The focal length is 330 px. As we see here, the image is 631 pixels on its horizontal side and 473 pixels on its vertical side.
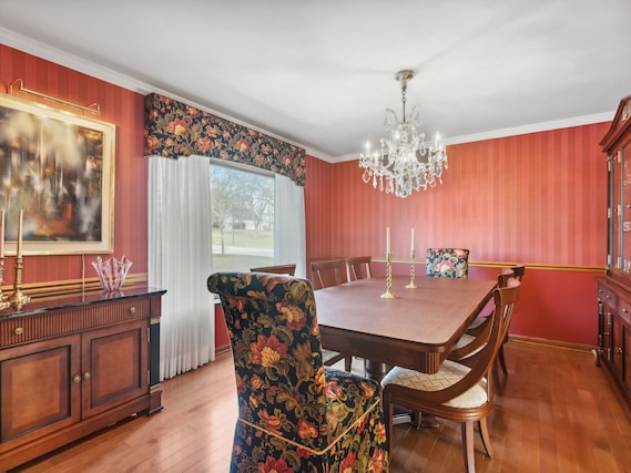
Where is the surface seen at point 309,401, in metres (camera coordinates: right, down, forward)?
(-0.02, 0.58, 1.16)

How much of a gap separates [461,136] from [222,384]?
3.83 m

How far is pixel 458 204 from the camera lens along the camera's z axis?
13.7ft

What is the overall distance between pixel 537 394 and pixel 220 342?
278 centimetres

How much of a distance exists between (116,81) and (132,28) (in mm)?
711

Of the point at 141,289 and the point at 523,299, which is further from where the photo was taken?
the point at 523,299

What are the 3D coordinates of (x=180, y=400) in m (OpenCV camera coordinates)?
(-0.99, 1.20, 2.40)

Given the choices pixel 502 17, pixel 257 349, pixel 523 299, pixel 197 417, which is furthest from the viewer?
pixel 523 299

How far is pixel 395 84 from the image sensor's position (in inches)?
105

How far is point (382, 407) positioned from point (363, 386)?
37cm

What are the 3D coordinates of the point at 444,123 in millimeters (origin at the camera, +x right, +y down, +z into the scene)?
(1405, -1239, 3622)

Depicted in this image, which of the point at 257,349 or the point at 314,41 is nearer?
the point at 257,349

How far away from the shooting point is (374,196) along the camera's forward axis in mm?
4838

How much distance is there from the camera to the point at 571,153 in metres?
3.55

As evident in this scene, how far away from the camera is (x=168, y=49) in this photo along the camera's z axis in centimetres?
215

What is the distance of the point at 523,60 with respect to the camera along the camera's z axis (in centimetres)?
231

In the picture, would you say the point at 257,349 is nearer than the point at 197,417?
Yes

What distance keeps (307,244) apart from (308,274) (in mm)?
423

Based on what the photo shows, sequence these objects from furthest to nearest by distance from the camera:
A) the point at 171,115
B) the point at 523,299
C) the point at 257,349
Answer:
the point at 523,299 → the point at 171,115 → the point at 257,349

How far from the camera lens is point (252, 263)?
12.6ft

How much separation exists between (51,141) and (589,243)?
484cm

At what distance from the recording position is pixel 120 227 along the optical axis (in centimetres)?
253

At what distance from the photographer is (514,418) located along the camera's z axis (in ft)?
7.16
